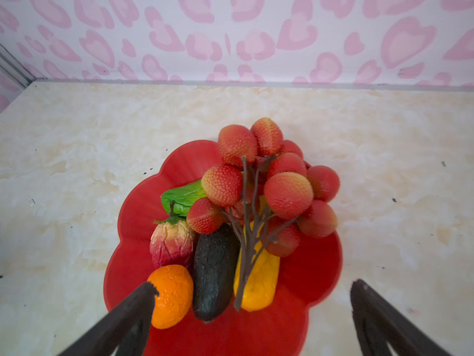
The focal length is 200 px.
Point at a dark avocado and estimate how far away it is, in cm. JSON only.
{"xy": [218, 247], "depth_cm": 21.3}
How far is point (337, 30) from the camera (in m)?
0.333
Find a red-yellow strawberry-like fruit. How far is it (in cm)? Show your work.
Location: (289, 194)
Edges: (267, 203), (310, 185)
Size in the image = √((310 − 267)² + (203 − 185)²) = 47 px
True size ≈ 3.8 cm
Distance from the camera = focal length × true size / size in the image = 200 × 3.8 / 47 = 16.2 cm
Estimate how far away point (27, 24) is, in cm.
43.3
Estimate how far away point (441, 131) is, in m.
0.304
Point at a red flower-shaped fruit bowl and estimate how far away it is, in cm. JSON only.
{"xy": [267, 331], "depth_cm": 18.6}
